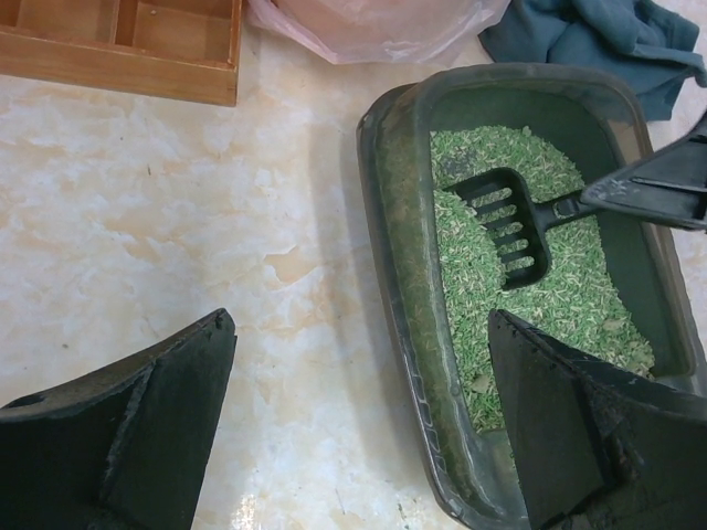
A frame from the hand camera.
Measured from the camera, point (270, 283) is 13.7 inches away.
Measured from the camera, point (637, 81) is 18.3 inches away.
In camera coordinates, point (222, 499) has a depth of 12.0 inches.
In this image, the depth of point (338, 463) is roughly 13.1 inches.
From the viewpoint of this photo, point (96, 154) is 13.2 inches away.
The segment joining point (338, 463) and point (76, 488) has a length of 11.4 inches.
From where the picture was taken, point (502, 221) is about 14.4 inches away.
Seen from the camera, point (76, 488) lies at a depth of 2.6 inches.
